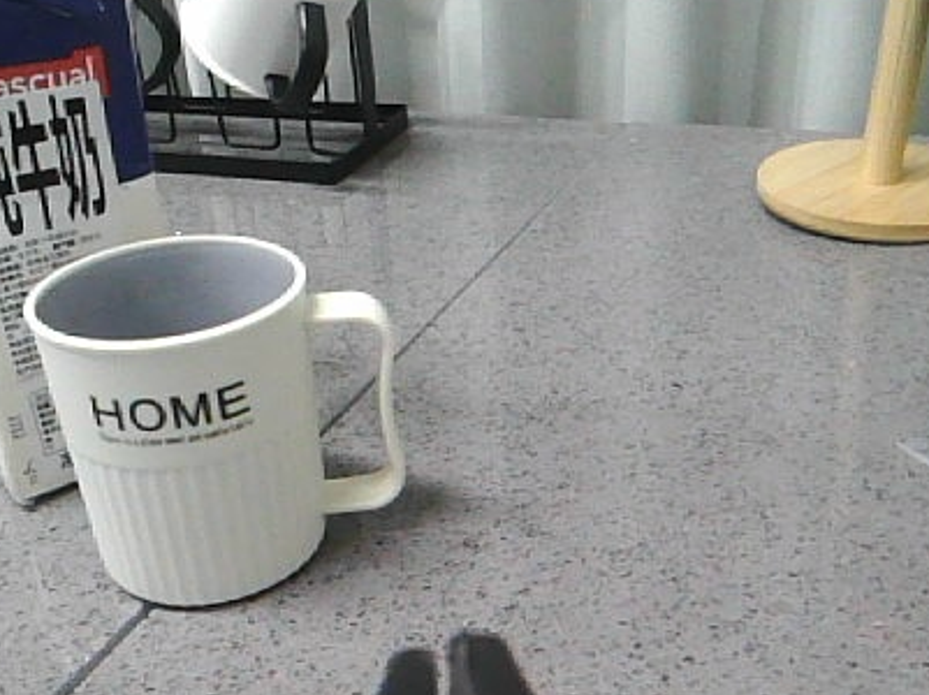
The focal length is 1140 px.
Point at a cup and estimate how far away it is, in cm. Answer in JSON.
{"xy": [174, 341], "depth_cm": 31.3}
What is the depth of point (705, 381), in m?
0.469
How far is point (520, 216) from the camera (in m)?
0.645
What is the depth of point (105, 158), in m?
0.382
